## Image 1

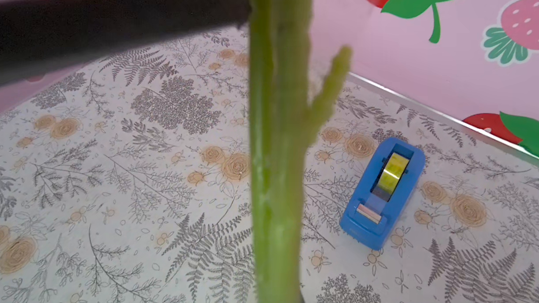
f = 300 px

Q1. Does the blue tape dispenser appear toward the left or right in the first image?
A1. right

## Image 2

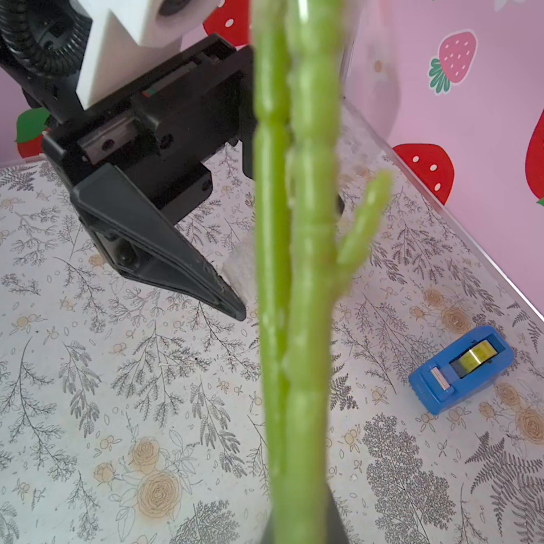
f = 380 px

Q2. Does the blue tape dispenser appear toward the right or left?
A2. right

